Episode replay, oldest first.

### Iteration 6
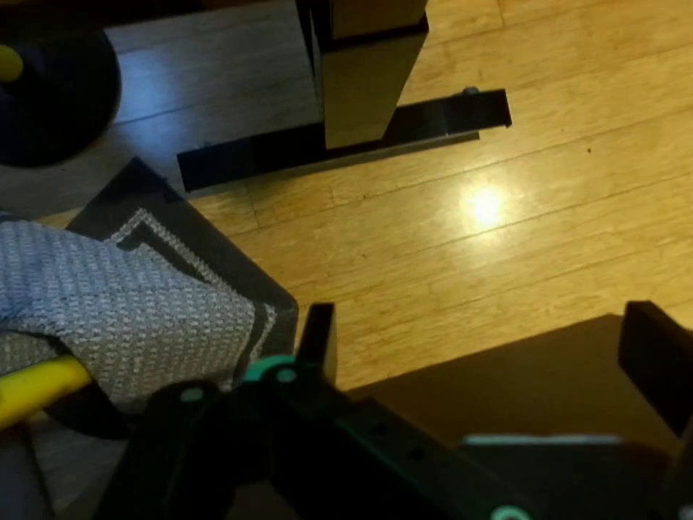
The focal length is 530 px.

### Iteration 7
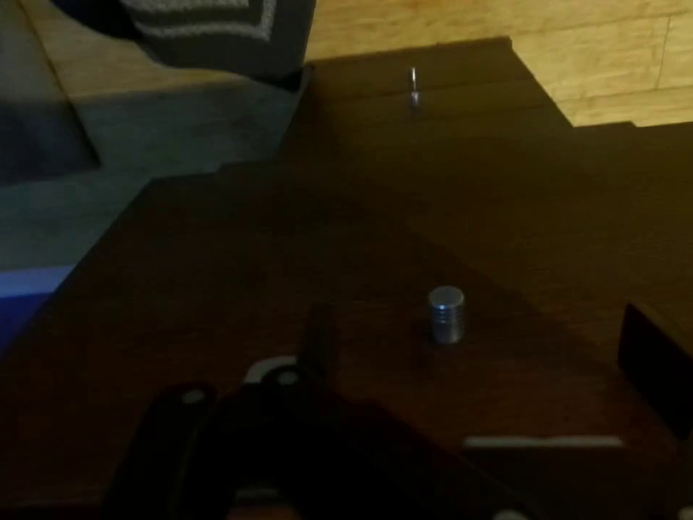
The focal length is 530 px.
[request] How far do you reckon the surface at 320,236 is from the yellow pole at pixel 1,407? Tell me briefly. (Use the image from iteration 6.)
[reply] ~63.0cm
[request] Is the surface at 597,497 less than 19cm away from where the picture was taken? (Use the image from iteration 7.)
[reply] yep
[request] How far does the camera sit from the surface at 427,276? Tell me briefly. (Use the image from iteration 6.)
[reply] Roughly 115.2cm.
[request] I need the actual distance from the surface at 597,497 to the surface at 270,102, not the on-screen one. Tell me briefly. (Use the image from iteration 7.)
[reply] About 114.5cm apart.
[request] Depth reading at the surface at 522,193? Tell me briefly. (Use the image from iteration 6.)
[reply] About 115.7cm.
